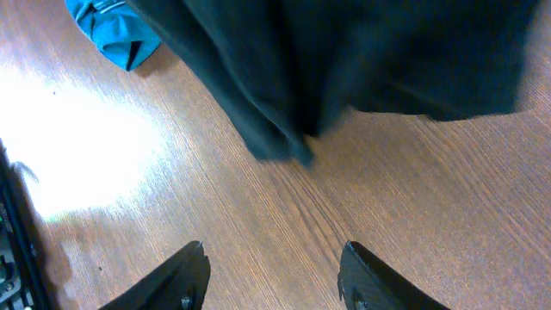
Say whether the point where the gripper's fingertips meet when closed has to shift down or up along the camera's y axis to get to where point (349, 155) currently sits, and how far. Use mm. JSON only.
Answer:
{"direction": "up", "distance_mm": 33}

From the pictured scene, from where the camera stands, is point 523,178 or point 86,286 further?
point 86,286

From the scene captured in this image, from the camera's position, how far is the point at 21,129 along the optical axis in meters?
0.427

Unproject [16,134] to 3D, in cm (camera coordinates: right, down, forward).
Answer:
(-39.5, -3.0, 42.7)

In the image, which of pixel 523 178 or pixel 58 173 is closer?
pixel 523 178

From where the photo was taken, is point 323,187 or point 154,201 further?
point 154,201

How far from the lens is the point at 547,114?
298mm

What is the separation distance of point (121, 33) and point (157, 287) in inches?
15.69

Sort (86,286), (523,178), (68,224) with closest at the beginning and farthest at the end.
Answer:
1. (523,178)
2. (86,286)
3. (68,224)

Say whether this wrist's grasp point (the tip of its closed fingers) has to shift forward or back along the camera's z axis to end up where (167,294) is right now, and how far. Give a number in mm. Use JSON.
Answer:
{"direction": "back", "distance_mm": 29}

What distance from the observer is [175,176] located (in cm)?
36.1

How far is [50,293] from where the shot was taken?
1.166ft

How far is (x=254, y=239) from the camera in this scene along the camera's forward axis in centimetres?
32.4

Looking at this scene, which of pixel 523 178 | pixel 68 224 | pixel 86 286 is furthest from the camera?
pixel 68 224

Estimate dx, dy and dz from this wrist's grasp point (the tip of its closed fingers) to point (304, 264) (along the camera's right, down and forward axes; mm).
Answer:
(35, 87, 212)

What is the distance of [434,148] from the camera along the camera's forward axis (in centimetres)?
31.1

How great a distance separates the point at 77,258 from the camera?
1.181 ft

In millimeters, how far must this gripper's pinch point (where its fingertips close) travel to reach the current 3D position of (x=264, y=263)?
238

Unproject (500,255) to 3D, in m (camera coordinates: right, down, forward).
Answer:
(0.227, 0.101, 0.276)

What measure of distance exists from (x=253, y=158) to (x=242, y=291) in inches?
6.05

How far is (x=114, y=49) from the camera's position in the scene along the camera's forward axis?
0.375 metres

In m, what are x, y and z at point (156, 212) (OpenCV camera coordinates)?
(-0.148, 0.074, 0.354)

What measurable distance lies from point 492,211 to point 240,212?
0.888ft

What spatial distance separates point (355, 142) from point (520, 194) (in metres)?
0.173

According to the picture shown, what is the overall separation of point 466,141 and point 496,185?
0.054 metres

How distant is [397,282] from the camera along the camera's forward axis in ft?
0.212

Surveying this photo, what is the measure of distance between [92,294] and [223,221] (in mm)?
191
